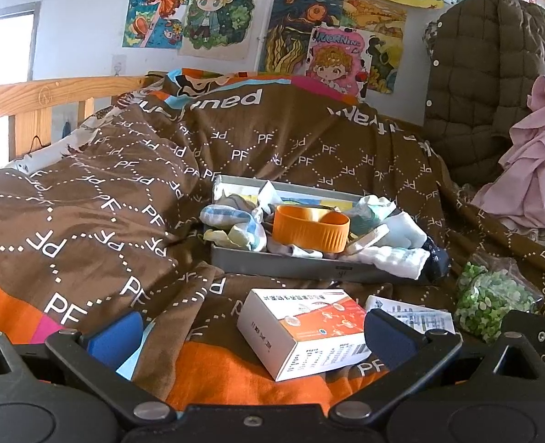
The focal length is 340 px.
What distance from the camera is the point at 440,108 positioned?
3.149 ft

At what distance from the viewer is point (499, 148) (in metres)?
0.779

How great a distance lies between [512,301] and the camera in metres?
0.372

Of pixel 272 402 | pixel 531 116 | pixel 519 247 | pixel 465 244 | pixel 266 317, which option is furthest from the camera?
pixel 531 116

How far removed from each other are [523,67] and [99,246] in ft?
3.428

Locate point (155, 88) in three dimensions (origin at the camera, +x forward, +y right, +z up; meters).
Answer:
(1.008, -0.374, 0.434)

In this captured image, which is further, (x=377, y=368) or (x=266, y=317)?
(x=377, y=368)

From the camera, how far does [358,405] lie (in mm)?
61

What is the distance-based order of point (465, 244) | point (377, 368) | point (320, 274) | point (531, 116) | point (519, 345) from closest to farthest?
point (519, 345), point (377, 368), point (320, 274), point (465, 244), point (531, 116)

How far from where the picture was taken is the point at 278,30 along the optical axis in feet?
3.818

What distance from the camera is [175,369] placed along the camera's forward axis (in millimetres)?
225

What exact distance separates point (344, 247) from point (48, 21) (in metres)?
1.580

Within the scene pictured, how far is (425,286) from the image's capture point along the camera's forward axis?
458 mm

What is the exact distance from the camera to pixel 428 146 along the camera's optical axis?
89.5 cm

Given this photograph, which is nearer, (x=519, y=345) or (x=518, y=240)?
(x=519, y=345)

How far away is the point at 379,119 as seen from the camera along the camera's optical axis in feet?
3.016

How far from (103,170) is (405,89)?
3.917 feet

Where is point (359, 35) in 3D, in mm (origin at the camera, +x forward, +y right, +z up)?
(1162, 345, 719)

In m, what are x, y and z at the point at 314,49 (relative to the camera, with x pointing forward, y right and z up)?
(1.174, 0.165, 0.644)

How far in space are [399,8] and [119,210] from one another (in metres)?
1.312

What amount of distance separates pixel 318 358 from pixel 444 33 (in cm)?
109.9

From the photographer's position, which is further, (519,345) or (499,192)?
(499,192)

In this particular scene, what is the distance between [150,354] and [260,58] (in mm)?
1217
